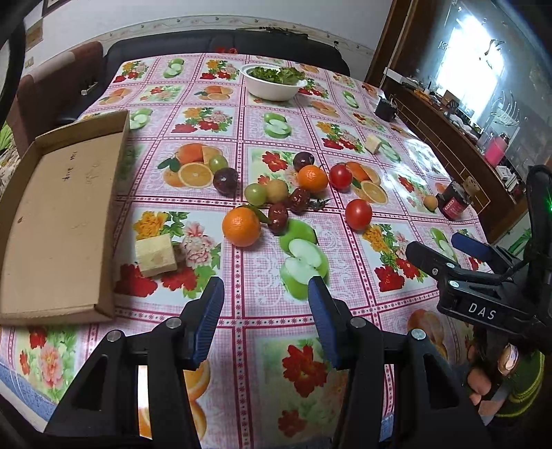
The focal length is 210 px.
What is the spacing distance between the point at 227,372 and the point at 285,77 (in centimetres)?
49.1

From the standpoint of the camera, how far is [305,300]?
0.172 meters

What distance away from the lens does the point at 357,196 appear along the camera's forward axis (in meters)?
0.270

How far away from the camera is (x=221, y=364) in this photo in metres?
0.127

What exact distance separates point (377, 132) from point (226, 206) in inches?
16.22

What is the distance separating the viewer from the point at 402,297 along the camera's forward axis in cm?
18.2

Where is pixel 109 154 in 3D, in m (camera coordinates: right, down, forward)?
(-0.221, -0.102, 0.229)

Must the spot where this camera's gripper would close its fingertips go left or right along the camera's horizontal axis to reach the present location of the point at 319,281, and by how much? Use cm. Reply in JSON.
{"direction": "right", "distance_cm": 2.9}

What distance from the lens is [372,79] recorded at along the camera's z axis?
1.259m

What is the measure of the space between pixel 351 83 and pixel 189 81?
50.1 cm

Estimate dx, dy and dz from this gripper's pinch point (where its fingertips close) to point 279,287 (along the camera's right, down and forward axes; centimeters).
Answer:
(1.2, 1.7, 4.6)

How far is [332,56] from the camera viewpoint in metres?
1.166

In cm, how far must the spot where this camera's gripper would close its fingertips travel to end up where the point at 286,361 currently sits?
6.8

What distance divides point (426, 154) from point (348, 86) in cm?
32.3

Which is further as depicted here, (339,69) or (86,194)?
(339,69)

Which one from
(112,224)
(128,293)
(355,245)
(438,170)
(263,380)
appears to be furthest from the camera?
(438,170)

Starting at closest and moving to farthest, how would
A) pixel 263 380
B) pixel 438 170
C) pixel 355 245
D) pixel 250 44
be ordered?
1. pixel 263 380
2. pixel 355 245
3. pixel 438 170
4. pixel 250 44

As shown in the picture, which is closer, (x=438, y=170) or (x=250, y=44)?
(x=438, y=170)

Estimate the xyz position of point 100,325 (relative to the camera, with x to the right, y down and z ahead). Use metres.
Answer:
(-0.135, 0.080, 0.121)

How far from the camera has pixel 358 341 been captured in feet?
0.210

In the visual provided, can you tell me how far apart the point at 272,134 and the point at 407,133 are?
449mm

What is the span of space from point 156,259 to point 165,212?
6.9 centimetres

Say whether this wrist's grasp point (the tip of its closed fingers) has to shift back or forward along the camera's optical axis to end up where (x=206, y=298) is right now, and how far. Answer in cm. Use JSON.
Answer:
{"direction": "back", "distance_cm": 3.6}

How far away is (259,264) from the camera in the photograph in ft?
0.613

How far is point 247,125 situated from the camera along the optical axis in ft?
1.054

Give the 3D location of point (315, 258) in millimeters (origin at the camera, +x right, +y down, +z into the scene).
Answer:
(48, 30, 200)

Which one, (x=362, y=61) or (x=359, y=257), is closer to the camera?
(x=359, y=257)
